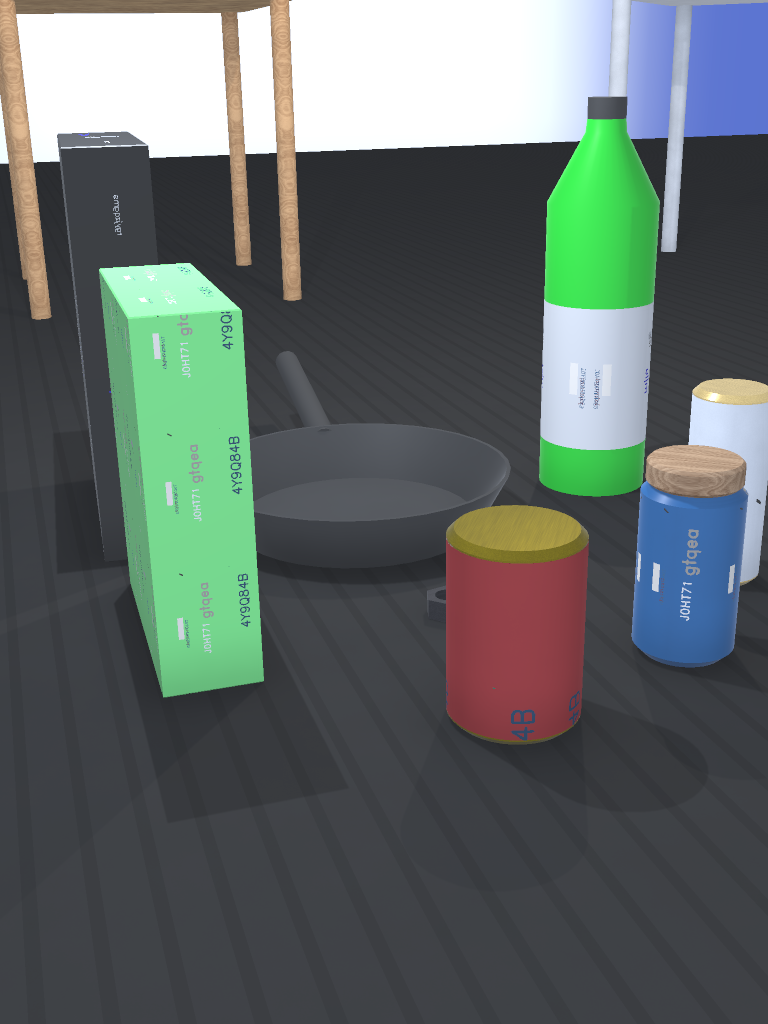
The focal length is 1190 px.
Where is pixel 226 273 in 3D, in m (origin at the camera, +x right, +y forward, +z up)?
(-0.279, 2.104, 0.422)

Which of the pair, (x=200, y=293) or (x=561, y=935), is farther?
(x=200, y=293)

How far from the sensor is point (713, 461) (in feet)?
2.218

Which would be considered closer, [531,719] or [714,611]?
[531,719]

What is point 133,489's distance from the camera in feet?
2.304

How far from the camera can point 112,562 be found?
869mm

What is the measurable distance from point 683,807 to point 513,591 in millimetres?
131

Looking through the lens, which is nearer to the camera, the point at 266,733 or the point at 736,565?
the point at 266,733

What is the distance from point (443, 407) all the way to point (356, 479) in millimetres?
256

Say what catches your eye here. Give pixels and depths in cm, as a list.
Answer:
- can (515, 622): 59.6 cm
- bottle (598, 312): 93.0 cm

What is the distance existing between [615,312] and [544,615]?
1.331 feet

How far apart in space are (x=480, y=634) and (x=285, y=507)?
1.255 ft

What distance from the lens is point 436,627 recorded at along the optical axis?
758 millimetres

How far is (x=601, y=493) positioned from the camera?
0.982m

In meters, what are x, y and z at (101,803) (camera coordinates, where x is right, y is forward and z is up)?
(-0.138, 0.582, -0.143)

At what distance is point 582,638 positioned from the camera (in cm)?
62.4

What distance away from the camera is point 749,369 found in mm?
1379

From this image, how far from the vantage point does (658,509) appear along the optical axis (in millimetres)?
674
